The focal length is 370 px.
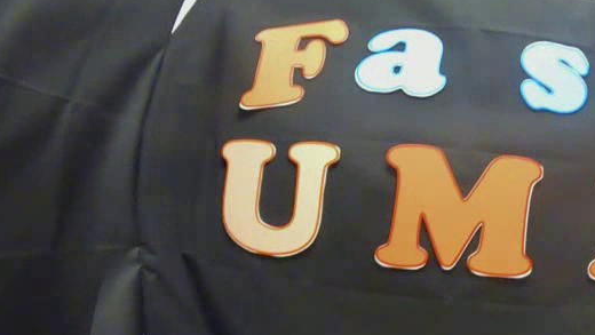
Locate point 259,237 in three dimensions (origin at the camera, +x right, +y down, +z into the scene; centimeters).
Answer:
(-10.3, 19.4, 91.6)

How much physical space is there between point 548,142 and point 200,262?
964mm

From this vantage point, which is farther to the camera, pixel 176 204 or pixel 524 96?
pixel 176 204

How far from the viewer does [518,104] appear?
712 millimetres

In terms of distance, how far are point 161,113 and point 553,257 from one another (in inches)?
47.01

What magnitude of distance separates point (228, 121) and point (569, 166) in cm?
87.4

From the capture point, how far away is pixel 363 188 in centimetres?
82.7

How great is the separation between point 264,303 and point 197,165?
0.467 metres

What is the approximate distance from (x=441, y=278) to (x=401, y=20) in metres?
0.741

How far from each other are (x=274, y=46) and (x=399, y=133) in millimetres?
471

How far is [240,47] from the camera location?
1043mm

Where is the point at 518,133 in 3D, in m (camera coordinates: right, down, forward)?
(0.480, -0.101, 0.702)

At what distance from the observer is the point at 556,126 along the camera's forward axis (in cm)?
66.2

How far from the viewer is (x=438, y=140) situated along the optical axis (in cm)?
77.6

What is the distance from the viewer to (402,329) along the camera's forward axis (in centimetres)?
73.7

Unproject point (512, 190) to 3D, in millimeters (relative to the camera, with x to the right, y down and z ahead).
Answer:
(453, 48, 681)

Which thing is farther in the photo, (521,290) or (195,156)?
(195,156)

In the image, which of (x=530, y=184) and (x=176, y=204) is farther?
(x=176, y=204)

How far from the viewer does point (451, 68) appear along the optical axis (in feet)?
2.600

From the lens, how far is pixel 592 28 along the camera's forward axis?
2.172 feet

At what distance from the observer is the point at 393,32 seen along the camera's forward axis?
2.839 feet
